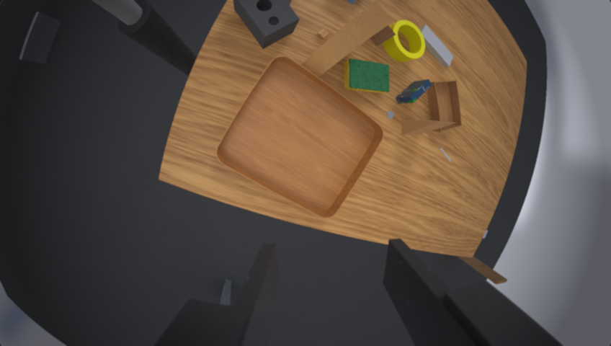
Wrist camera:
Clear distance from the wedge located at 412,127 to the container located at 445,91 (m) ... 0.043
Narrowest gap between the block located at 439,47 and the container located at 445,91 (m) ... 0.041
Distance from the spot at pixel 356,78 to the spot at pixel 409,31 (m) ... 0.223
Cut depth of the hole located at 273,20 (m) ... 0.012
